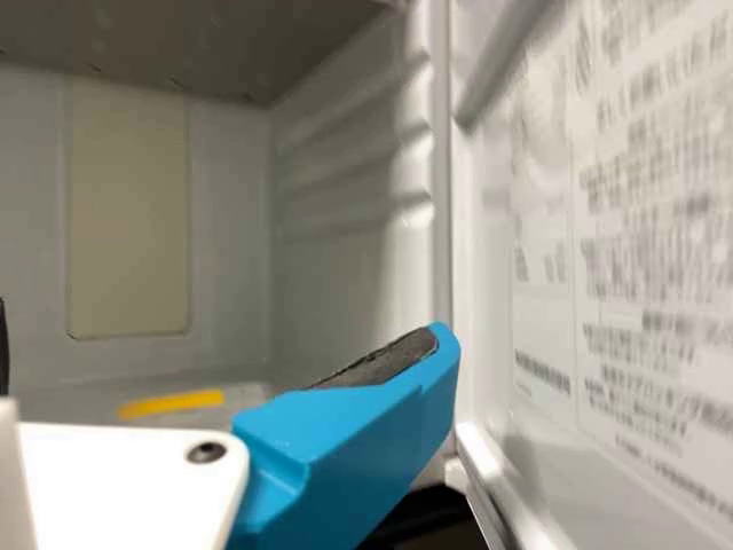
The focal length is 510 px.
From the camera's point of view, which is nearer: pixel (150,138) or pixel (397,29)? Reply in plain English.
That's pixel (397,29).
From the camera's point of view, which is nearer: pixel (163,50) or pixel (242,138)? Reply in plain English.
That's pixel (163,50).
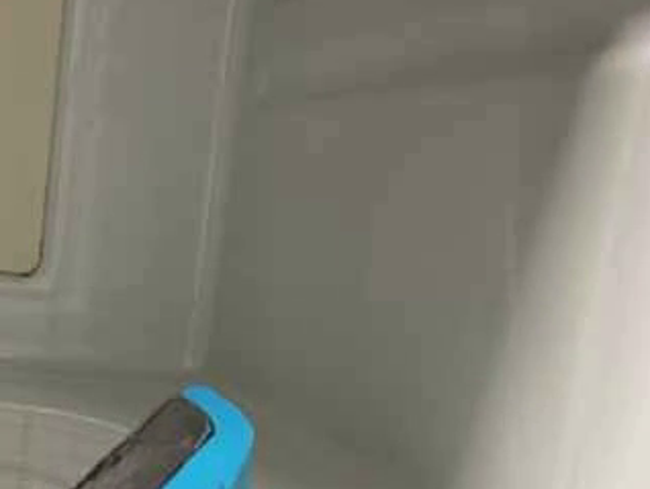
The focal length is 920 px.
From the camera's point of view, which is nearer: pixel (381,381) or pixel (272,129)? Reply in plain English.
That's pixel (381,381).
From the camera's point of view, which is nearer: pixel (503,469) or pixel (221,29)? Reply in plain English.
That's pixel (503,469).
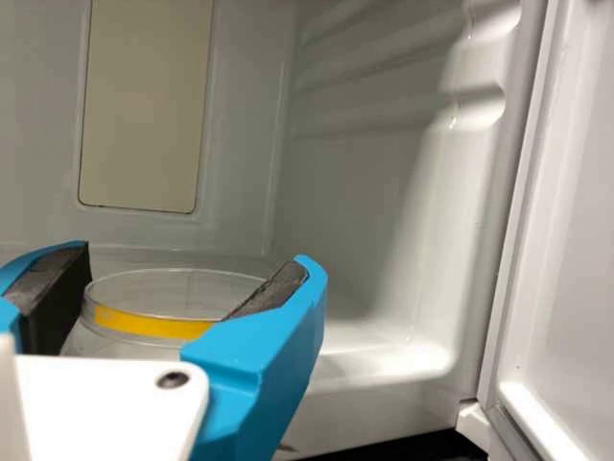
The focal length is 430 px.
From the camera's point of view, which is nearer: pixel (417,398) or pixel (274,37)? Reply in plain English.
That's pixel (417,398).
From the camera's point of view, which is nearer: pixel (105,42) or pixel (445,82)? Reply in plain English.
That's pixel (445,82).
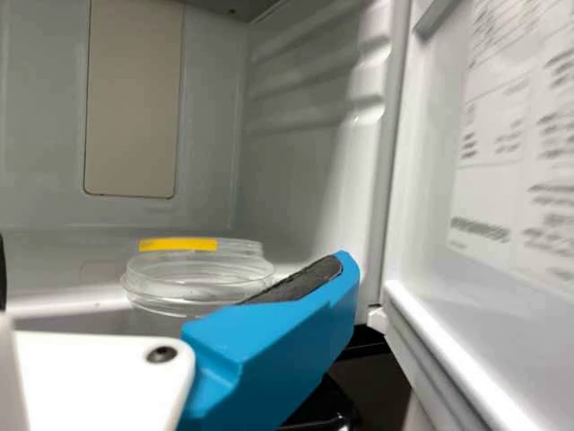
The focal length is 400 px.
From the camera's point of view, which is nearer: pixel (73,173) or pixel (437,76)? Reply in plain English.
That's pixel (437,76).
From the camera's point of view, which is nearer: pixel (363,294) or pixel (86,48)? Reply in plain English.
That's pixel (363,294).
